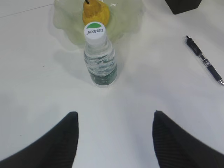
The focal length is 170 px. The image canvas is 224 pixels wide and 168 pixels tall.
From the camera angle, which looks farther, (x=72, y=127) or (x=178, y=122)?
(x=178, y=122)

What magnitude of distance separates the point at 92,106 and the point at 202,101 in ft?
0.784

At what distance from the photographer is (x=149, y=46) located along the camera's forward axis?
0.435 m

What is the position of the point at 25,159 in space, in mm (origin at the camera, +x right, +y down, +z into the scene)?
(-33, 31, 65)

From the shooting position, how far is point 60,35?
457 mm

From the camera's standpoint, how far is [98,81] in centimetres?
35.5

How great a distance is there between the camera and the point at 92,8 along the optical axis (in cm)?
38.7

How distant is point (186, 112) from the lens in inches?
14.53

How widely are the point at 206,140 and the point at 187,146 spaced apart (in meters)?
0.325

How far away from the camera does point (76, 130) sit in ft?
0.365

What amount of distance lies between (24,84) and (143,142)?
299 millimetres

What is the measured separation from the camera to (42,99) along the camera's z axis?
393 mm

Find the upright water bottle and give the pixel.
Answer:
(100, 58)

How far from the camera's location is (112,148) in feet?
1.141

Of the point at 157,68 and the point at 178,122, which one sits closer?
the point at 178,122

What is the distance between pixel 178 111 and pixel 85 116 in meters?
0.202

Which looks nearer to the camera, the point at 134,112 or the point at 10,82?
the point at 134,112

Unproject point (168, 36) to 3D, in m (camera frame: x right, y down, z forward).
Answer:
(0.145, -0.108, 0.445)
